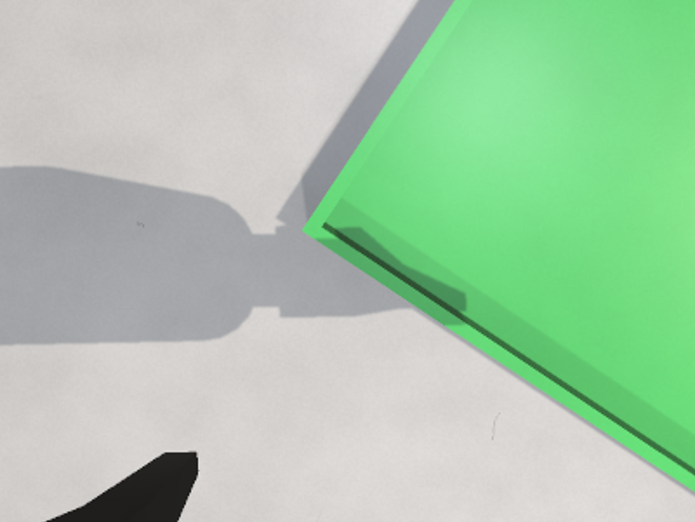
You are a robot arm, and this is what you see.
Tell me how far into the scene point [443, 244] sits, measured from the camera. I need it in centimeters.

22.5cm.

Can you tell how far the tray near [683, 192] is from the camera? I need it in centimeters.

21.7cm.

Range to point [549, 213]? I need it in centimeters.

22.1cm.

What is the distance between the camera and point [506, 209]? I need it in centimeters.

22.2cm.

